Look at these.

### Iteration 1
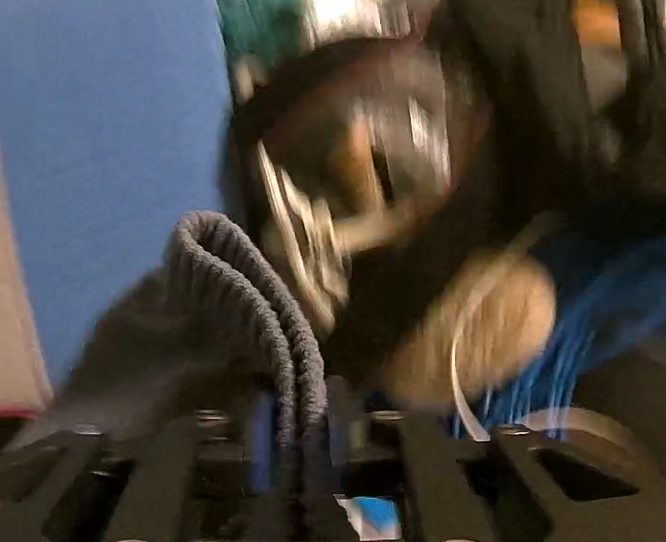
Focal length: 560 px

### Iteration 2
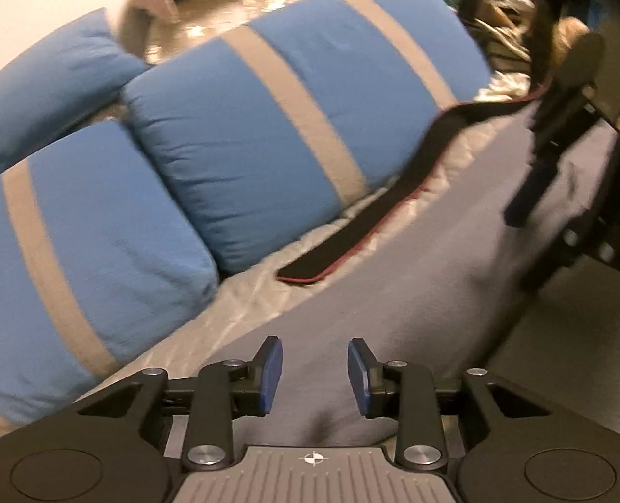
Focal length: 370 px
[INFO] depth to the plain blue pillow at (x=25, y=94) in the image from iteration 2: 16.8 inches
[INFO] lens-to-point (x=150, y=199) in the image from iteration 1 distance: 13.9 inches
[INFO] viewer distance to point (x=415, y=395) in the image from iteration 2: 3.6 inches
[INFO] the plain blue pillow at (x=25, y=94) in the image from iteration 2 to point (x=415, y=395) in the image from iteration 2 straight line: 26.4 inches
